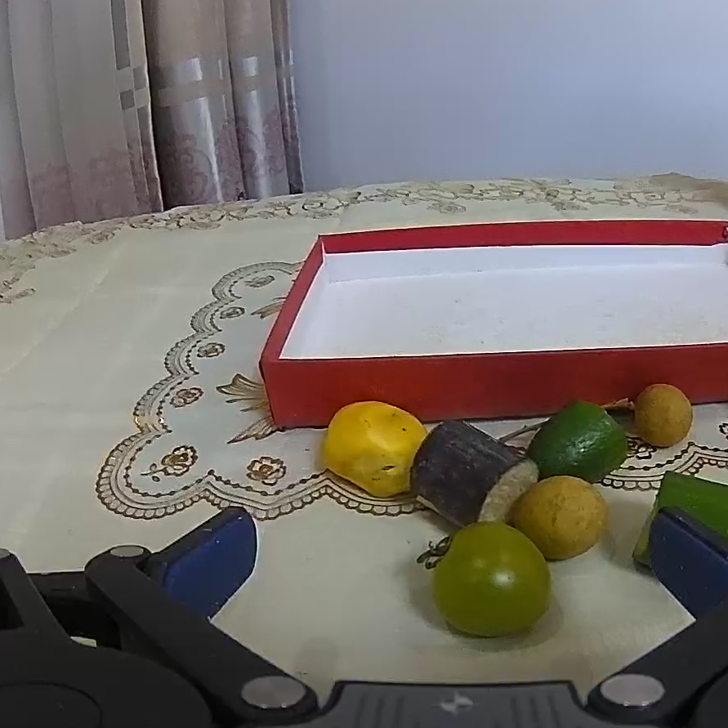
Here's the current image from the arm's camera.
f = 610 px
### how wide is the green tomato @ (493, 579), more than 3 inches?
No

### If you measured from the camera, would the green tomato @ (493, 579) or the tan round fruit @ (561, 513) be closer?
The green tomato

